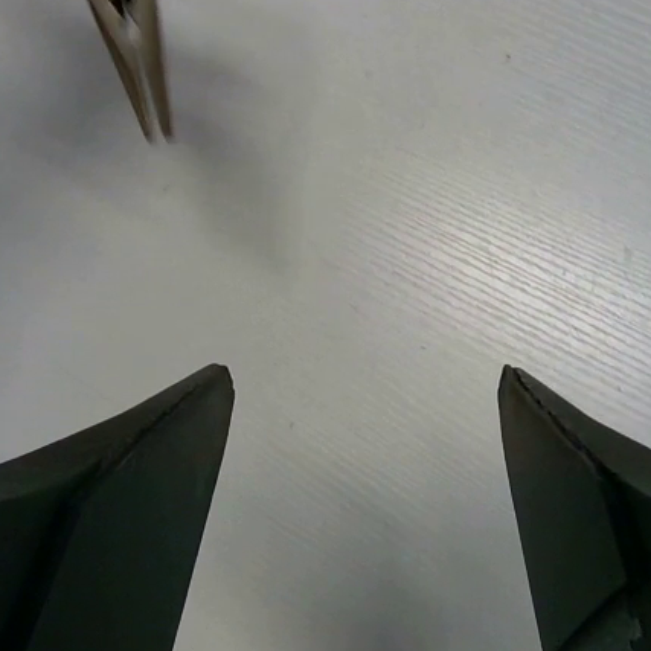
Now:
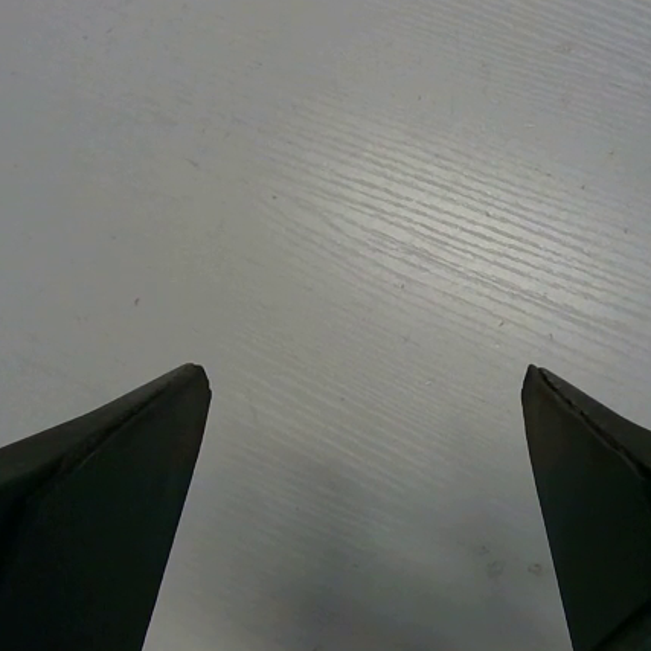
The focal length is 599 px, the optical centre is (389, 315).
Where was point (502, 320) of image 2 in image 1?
hidden
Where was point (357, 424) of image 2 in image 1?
[479, 566]
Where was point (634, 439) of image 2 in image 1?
on the gripper
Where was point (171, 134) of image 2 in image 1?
[334, 277]
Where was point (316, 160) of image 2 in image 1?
[463, 318]
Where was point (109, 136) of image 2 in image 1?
[279, 271]
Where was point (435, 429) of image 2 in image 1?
hidden
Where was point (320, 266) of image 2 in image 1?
[459, 415]
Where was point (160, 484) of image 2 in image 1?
on the gripper
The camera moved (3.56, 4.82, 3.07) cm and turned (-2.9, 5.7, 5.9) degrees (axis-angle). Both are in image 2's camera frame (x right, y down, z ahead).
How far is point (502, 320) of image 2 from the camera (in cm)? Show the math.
Match in image 1: hidden, so can't triangulate
Depth by eye ~ 22.8 cm
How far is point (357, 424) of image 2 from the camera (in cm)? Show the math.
Match in image 1: (479, 566)
Lens distortion: small
Corrected for the turn = (479, 566) rotated by (2.9, -5.7, -5.9) degrees = (441, 521)
Shift in y = 521 - 424 = 97 px
Pixels from centre = 521 - 315 = 206 px
Depth = (focal length * move down - pixels from centre * move ahead) / shift = (599 * 4.82 - 206 * 3.07) / 97 = (2887.18 - 632.42) / 97 = 2254.76 / 97 = 23.2 cm
